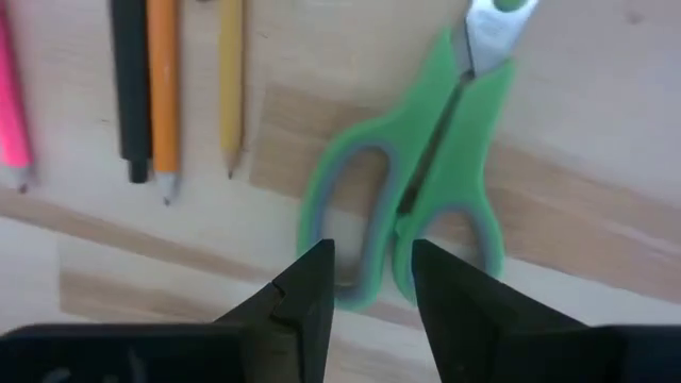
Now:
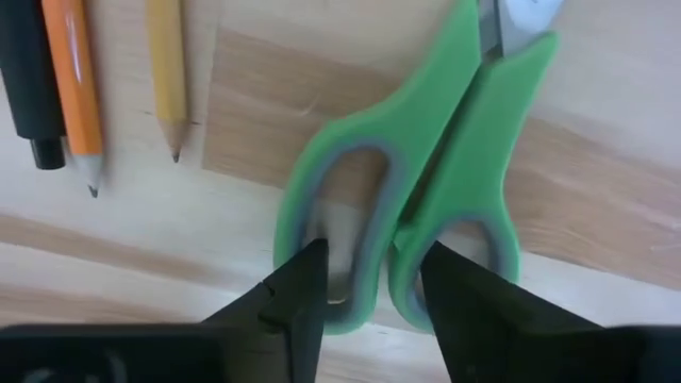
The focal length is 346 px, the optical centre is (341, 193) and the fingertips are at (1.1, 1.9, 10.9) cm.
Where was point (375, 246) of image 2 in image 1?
[380, 235]
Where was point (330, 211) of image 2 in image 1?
[341, 216]
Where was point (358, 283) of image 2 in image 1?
[364, 271]
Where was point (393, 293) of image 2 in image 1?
[395, 272]
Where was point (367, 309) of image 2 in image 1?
[374, 289]
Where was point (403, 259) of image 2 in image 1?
[403, 241]
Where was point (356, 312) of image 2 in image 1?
[364, 292]
